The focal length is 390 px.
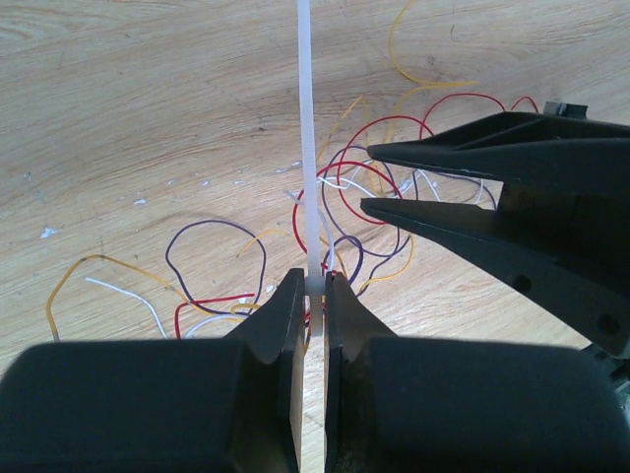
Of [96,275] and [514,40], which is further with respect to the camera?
[514,40]

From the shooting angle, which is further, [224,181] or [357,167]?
[357,167]

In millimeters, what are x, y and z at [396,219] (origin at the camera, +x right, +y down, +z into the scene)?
(37, -9, 179)

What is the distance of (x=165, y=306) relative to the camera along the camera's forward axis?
303 millimetres

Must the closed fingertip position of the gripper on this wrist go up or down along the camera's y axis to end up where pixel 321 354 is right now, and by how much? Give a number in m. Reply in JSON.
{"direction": "down", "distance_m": 0.084}

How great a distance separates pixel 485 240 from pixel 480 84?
1.002 ft

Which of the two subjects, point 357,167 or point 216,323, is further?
point 357,167

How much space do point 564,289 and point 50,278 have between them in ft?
1.048

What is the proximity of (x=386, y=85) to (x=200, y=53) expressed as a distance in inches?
6.71

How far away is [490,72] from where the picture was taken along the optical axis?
402 mm

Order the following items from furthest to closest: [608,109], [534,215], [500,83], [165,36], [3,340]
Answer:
1. [608,109]
2. [500,83]
3. [165,36]
4. [3,340]
5. [534,215]

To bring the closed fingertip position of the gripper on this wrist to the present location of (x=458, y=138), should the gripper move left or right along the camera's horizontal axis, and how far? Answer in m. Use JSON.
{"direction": "right", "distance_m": 0.074}

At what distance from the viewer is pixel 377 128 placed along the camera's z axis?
362mm

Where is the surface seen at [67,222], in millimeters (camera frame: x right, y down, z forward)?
(-185, -12, 285)

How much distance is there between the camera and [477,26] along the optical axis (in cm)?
40.0

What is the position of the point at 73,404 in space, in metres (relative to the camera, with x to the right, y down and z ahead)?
(-0.020, 0.014, 0.031)

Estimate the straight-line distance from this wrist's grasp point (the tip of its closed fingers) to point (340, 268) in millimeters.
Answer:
199

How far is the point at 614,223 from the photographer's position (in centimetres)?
14.4

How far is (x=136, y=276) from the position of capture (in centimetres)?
29.7

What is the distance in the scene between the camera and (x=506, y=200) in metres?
0.200

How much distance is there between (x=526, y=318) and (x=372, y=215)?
0.308 meters

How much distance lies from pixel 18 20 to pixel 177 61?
0.111 metres

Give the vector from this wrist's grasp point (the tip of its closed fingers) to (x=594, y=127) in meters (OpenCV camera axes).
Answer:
(0.118, -0.062, 0.003)

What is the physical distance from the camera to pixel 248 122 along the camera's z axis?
0.327m

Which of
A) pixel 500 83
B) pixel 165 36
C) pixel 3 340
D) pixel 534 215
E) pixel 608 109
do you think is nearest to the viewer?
pixel 534 215

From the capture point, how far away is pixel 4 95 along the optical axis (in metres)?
0.276

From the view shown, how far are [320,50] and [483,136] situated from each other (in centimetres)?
21.7
